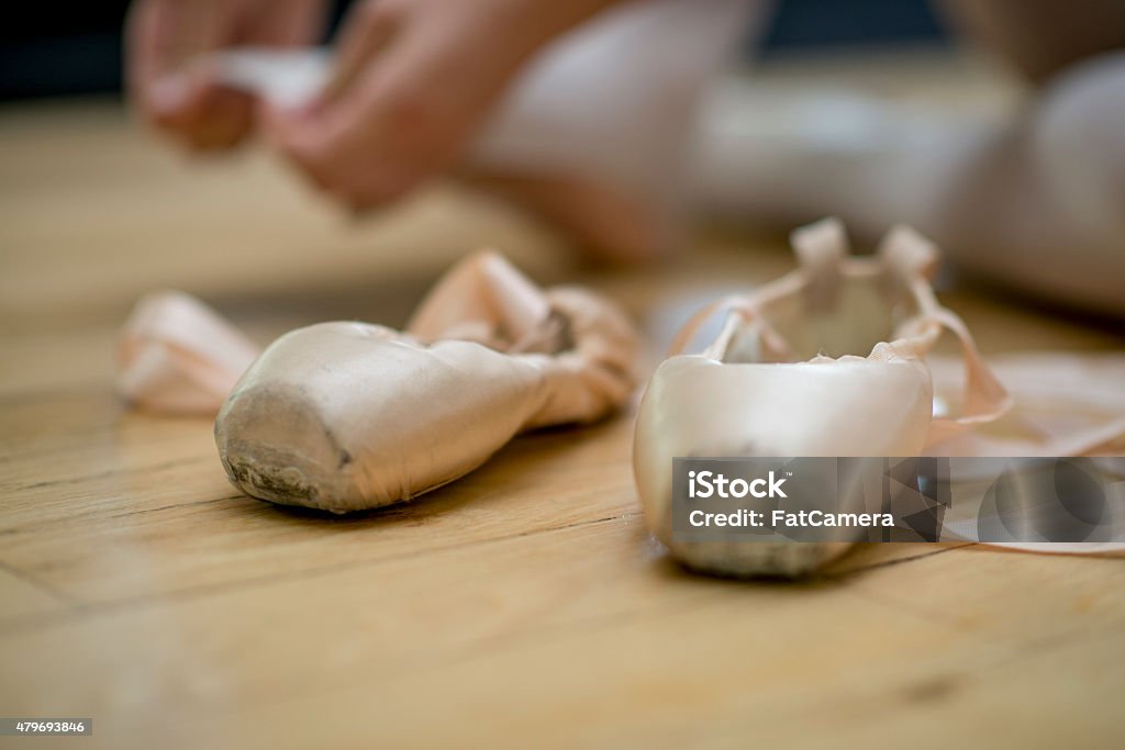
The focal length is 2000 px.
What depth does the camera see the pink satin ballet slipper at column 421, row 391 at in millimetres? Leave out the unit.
710
